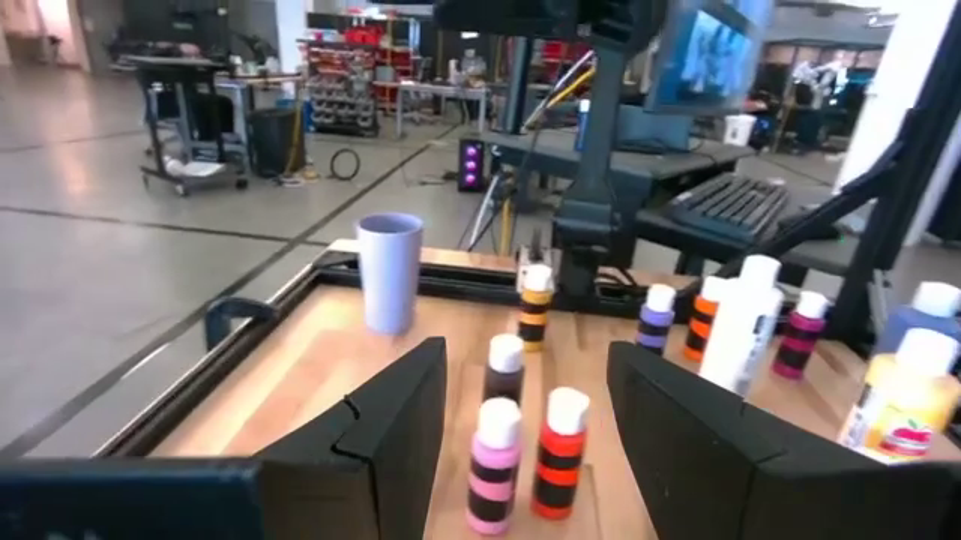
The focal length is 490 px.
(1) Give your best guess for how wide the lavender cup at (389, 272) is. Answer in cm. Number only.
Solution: 7
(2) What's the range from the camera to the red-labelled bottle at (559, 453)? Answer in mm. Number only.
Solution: 338
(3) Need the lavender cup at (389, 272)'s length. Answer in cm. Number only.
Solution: 15
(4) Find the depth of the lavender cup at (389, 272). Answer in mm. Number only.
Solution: 550
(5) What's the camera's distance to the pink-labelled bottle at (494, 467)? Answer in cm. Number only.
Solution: 32
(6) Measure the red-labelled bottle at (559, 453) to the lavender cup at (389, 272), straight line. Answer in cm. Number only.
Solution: 29
